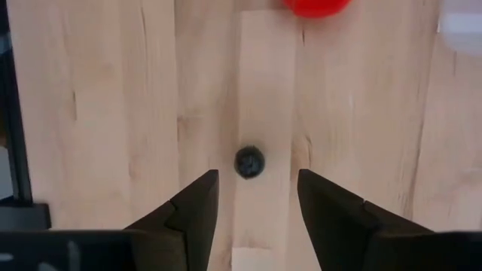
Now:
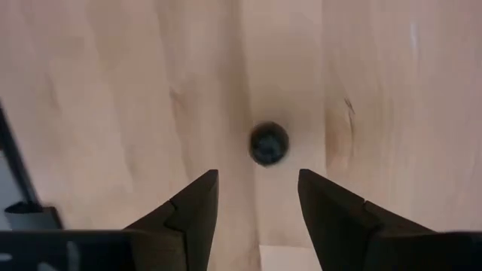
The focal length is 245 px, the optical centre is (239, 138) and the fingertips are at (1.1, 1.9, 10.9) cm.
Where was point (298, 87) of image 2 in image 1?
[274, 123]
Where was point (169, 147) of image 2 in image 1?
[169, 159]
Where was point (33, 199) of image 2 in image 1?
[26, 195]
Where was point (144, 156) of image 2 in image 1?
[144, 165]
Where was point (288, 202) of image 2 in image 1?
[261, 210]
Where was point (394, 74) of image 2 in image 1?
[339, 123]
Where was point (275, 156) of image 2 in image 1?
[253, 171]
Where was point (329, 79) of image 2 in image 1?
[296, 120]
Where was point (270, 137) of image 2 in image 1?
[250, 157]
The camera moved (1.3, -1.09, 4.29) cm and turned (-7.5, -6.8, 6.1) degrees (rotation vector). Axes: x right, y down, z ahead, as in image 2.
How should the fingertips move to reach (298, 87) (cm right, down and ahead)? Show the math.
In image 1: (274, 123)
Lens distortion: small
Corrected for the turn = (274, 123) rotated by (7.5, 6.8, -6.1) degrees = (302, 84)
Parallax in x = 302 - 298 = 4 px, too small to triangulate
Estimated depth ~ 12.9 cm
Right of the camera = (x - centre x) * depth / focal length = (298 - 239) * 12.9 / 245 = 3.1 cm
Down from the camera = (y - centre y) * depth / focal length = (87 - 138) * 12.9 / 245 = -2.7 cm
Offset = (right, down, depth) - fingertips = (3.1, -2.7, 12.9) - (1.1, 1.9, 10.9) = (2.0, -4.6, 2.0) cm
If I closed now, would that point be between the fingertips? no
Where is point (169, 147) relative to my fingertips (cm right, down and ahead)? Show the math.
In image 1: (169, 159)
Lens distortion: small
Corrected for the turn = (169, 159) rotated by (7.5, 6.8, -6.1) degrees = (201, 132)
Parallax in x = 201 - 169 = 32 px
Pixels from centre = 201 - 239 = -38 px
Depth = (focal length * move right - pixels from centre * move ahead) / parallax = (245 * 1.3 - (-38) * 4.29) / 32 = (318.5 - (-163.02)) / 32 = 481.52 / 32 = 15.0 cm
Right of the camera = (x - centre x) * depth / focal length = (169 - 239) * 15.0 / 245 = -4.3 cm
Down from the camera = (y - centre y) * depth / focal length = (147 - 138) * 15.0 / 245 = 0.6 cm
Offset = (right, down, depth) - fingertips = (-4.3, 0.6, 15.0) - (1.1, 1.9, 10.9) = (-5.4, -1.3, 4.1) cm
If I closed now, would that point be between the fingertips? no
